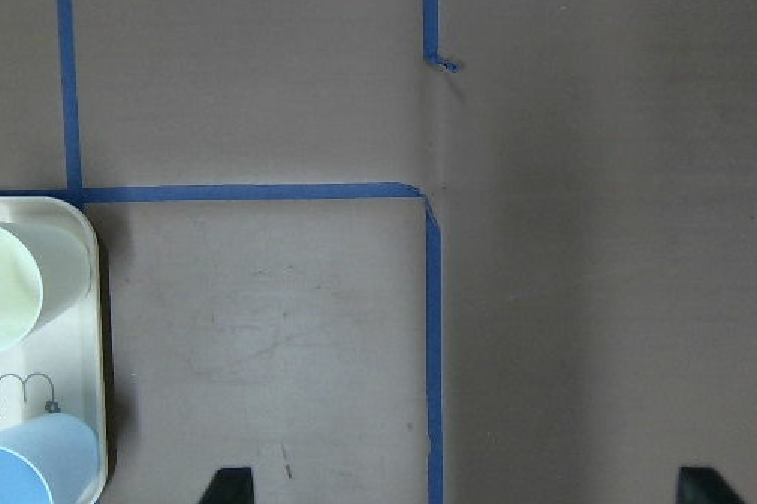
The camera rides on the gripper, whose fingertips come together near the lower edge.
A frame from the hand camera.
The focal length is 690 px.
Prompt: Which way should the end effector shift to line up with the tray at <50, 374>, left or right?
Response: Left

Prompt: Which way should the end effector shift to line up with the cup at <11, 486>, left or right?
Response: Left

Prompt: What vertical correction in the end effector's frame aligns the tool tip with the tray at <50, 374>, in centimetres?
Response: 7.8 cm down

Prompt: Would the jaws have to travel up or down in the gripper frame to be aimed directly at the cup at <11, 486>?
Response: Down

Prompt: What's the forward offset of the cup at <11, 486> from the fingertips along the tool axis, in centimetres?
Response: 28.4 cm

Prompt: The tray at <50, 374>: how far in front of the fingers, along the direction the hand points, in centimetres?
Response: 31.2 cm

